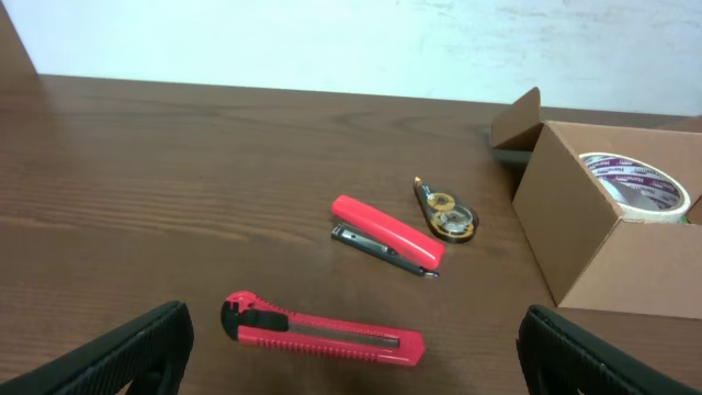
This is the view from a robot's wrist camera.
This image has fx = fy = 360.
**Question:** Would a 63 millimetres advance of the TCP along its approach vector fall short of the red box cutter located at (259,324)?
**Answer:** Yes

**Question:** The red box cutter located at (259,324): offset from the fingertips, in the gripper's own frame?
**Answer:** Left 65 millimetres / down 114 millimetres / forward 112 millimetres

